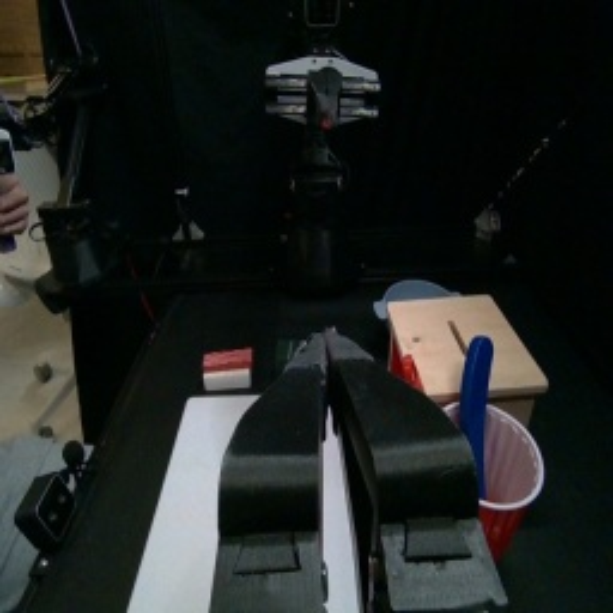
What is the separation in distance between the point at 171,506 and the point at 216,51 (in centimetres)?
67.3

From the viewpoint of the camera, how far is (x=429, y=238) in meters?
0.874

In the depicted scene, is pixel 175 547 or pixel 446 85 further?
pixel 446 85

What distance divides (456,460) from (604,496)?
0.460 m

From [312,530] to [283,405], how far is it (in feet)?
0.085

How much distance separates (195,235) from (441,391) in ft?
2.216

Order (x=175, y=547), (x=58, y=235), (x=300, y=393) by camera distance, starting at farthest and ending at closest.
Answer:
(x=58, y=235), (x=175, y=547), (x=300, y=393)

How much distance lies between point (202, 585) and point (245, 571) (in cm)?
33.4

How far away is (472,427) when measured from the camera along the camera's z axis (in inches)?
13.82

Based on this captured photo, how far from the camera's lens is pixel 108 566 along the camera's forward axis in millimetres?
365

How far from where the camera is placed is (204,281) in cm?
77.2

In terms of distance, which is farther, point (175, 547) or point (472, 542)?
point (175, 547)

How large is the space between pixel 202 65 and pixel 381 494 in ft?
2.798

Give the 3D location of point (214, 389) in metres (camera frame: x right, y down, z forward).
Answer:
(-0.136, 0.091, 0.559)

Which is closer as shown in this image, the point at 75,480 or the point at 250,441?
the point at 250,441

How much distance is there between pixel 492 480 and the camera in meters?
0.371

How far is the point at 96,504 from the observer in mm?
417

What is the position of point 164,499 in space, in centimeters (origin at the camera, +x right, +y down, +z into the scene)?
(-16.0, 16.2, 42.0)

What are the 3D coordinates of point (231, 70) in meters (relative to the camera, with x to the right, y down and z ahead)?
(-0.158, -0.375, 0.789)

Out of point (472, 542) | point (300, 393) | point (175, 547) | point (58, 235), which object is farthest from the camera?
point (58, 235)

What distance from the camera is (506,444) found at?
36.1 cm

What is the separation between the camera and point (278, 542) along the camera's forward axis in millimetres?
71

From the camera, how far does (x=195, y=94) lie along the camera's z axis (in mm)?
802
